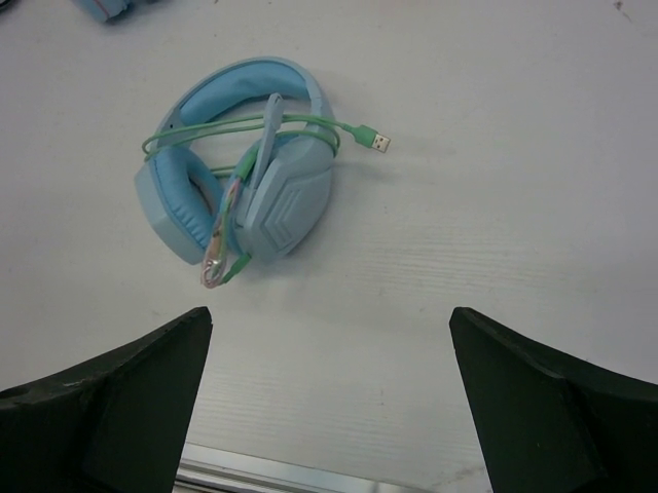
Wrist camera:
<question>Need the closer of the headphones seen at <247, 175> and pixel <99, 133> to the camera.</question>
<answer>The headphones seen at <247, 175> is closest.</answer>
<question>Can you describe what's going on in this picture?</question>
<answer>A pair of light blue over-ear headphones with a microphone arm lies on a pale surface, with a green USB cable wrapped around it. Two dark gripper fingers reach in from the bottom corners, and part of another blue object shows at the top left edge.</answer>
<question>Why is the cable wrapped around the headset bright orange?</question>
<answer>It's green, not orange.</answer>
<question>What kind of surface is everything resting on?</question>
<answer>A pale, whitish flat surface.</answer>
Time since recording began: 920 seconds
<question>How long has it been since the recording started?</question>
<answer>It has been 920 seconds since the recording began.</answer>
